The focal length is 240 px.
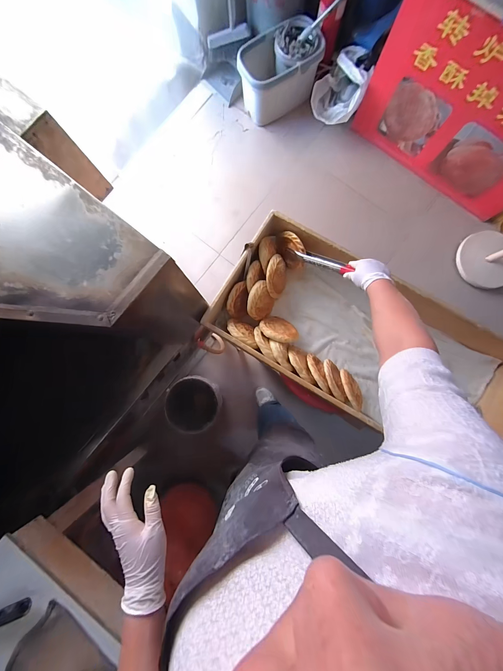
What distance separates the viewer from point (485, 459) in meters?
0.18

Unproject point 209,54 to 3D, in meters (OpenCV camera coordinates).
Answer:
(-0.259, -1.720, 1.478)

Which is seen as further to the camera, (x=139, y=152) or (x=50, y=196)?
(x=139, y=152)

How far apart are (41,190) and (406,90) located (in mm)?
1694

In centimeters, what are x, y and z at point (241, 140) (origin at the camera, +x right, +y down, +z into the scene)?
(-6.6, -127.1, 157.5)

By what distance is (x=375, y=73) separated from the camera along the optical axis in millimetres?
1231

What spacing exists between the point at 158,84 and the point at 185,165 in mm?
541

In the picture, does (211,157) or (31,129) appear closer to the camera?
(31,129)

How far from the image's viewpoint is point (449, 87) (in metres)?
1.09

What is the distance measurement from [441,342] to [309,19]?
1798mm

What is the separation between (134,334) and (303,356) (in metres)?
0.53

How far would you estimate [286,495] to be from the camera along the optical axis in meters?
0.28

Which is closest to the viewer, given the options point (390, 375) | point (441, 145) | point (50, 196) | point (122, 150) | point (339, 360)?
point (390, 375)

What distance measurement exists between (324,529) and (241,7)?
219.2cm

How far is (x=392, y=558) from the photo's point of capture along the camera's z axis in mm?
175

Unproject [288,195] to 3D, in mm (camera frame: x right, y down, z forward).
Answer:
(285, -1088, 1880)

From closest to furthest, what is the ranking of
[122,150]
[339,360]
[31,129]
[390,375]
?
[390,375] < [31,129] < [339,360] < [122,150]

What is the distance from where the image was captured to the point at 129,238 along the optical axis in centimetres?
39.0

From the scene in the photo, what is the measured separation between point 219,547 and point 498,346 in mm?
884

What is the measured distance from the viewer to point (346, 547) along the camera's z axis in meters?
0.20

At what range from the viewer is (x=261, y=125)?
1.50m

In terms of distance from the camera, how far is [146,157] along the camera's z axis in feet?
5.07
